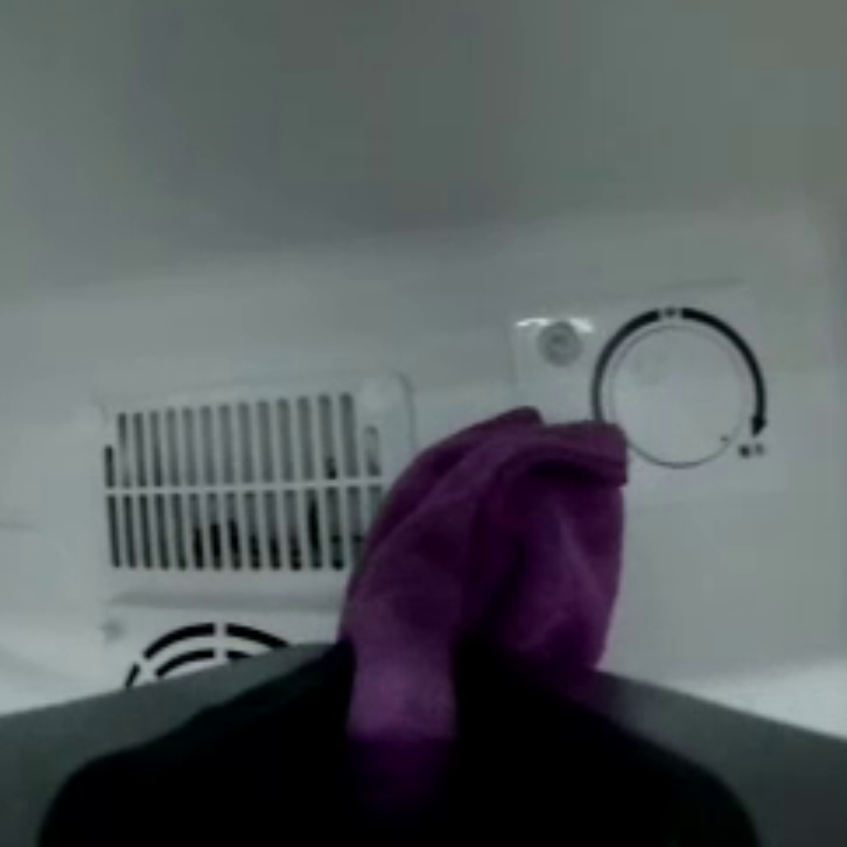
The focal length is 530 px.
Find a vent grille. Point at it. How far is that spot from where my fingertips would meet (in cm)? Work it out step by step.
Where the fingertips would meet: pixel (369, 644), depth ≈ 10.7 cm
Vent grille: pixel (334, 460), depth ≈ 12.4 cm
Ahead = object depth - fingertip depth = 12.4 - 10.7 = 1.7 cm
Right of the fingertips ≈ -0.9 cm
Down from the fingertips ≈ -3.8 cm
Distance = sqrt(ahead^2 + right^2 + down^2) = sqrt(1.7^2 + (-0.9)^2 + (-3.8)^2) = 4.3 cm
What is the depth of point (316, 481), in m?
0.124
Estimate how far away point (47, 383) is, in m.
0.139
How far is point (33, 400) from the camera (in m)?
0.139
